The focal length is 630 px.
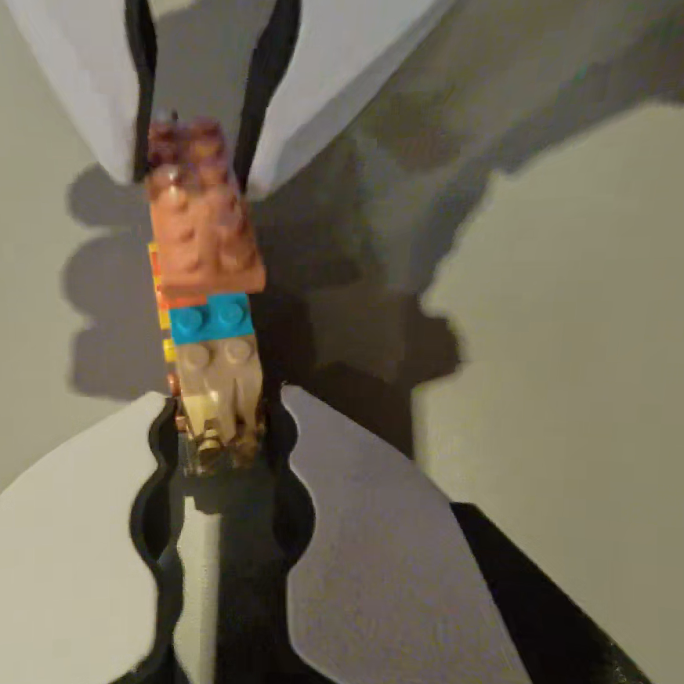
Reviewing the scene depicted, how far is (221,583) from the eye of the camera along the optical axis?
137mm

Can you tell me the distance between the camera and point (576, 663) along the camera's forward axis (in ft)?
0.236

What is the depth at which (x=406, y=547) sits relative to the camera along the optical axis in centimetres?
8.6

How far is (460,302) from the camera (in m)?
0.180

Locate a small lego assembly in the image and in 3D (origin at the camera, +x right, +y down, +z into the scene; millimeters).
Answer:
[208,294], at (-26, -8, 117)

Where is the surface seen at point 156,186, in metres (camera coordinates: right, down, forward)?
(-0.035, -0.028, 0.117)

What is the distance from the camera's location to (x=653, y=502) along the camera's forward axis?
6.36 inches

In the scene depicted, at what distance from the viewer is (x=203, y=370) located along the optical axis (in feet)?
0.391

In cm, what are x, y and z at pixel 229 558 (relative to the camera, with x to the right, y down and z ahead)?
(-2.7, 5.1, 14.0)

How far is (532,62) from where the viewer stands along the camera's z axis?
22.1cm

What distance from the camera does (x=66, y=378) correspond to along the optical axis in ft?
0.506
